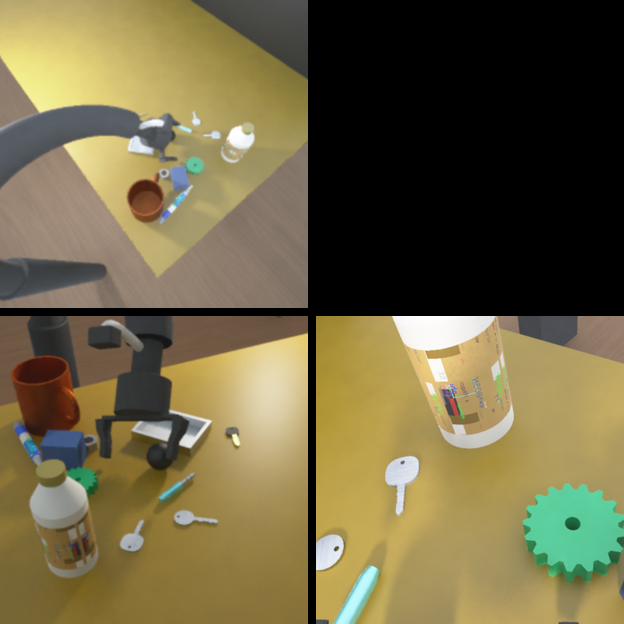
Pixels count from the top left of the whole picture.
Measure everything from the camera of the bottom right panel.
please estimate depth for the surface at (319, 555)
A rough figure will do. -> ~21 centimeters
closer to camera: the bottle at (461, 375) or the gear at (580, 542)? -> the gear
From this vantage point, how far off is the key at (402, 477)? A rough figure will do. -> ~24 centimeters
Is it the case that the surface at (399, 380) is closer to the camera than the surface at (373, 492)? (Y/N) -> N
